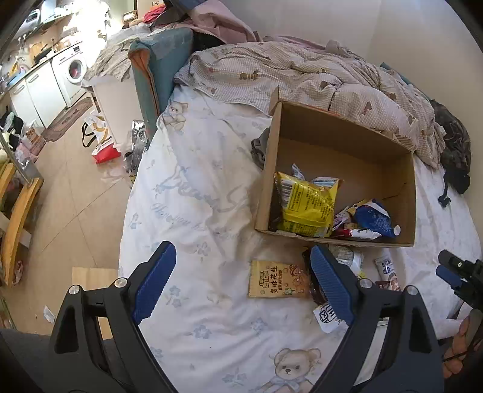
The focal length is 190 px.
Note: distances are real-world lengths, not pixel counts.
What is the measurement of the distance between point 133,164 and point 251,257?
710mm

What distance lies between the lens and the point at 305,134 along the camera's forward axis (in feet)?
1.005

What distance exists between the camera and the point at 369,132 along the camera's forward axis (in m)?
0.247

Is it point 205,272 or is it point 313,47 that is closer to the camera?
point 205,272

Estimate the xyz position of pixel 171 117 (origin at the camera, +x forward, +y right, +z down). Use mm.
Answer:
(448, -192, -206)

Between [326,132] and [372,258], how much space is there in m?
0.255

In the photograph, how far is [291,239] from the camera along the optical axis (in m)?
0.291

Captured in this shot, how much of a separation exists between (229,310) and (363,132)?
344 millimetres

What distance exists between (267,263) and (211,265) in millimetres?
83

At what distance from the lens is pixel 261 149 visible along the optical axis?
359 millimetres

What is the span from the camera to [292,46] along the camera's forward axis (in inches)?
21.45

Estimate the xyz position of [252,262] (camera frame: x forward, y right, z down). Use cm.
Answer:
(26.3, 1.4, 10.2)

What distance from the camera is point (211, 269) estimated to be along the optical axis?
0.818ft

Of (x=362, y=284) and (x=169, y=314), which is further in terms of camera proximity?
(x=169, y=314)

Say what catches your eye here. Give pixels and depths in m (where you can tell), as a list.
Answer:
- open cardboard box (404, 212)
- blue bag (375, 221): 0.278 m
- tiled floor (76, 197)
- orange peanut packet (277, 280): 0.247 m
- dark garment (452, 151)
- rumpled beige quilt (302, 73): 0.547 m

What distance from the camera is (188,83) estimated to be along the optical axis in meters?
0.533

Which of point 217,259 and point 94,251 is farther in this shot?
point 94,251

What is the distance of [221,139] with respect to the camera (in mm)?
414
